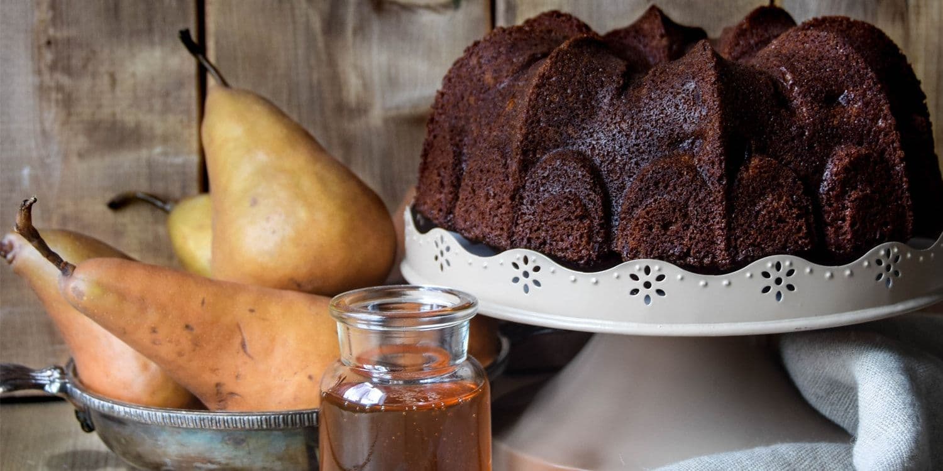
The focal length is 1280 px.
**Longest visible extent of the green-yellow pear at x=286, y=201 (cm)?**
Around 13.7cm

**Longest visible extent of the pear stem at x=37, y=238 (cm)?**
Around 3.1cm

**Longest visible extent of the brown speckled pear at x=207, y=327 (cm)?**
Around 13.4cm

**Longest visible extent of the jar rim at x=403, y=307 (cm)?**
Around 5.3cm

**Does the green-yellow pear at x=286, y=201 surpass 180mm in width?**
No

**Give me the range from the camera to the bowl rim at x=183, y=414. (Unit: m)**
Around 0.497m

